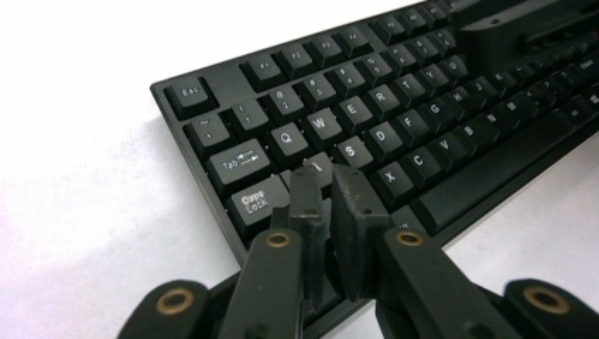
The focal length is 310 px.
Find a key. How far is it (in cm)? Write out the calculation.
Location: (238, 165)
Endpoints: (210, 180), (263, 154)
Size in pixels = sqrt((263 - 210)^2 + (180 - 154)^2) = 59 px
Real size ≈ 2.4 cm
Distance = focal length * real size / size in pixels = 310 * 2.4 / 59 = 12.6 cm
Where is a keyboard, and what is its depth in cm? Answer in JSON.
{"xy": [362, 96], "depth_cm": 15.8}
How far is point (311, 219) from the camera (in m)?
0.08
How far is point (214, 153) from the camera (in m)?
0.13
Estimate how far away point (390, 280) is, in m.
0.07
